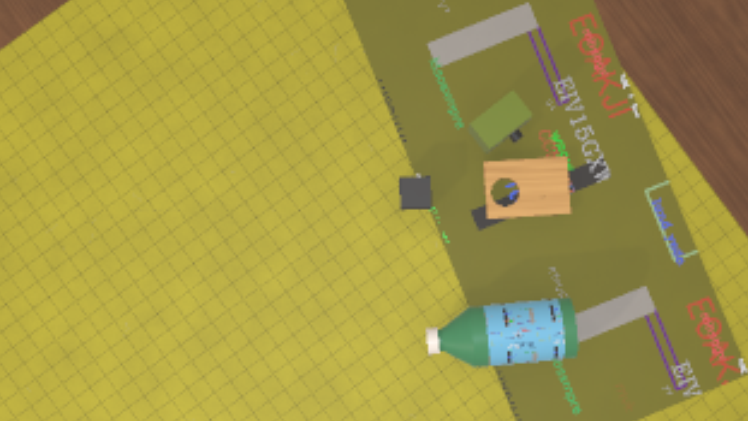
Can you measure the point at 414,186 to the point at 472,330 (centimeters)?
18.0 centimetres
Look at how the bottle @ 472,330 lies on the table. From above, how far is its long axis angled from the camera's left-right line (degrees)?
5°
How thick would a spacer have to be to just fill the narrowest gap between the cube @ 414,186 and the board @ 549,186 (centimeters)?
6.4 centimetres
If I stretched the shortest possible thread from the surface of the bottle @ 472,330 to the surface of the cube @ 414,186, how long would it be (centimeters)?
12.3 centimetres
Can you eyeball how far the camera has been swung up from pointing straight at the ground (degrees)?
4°
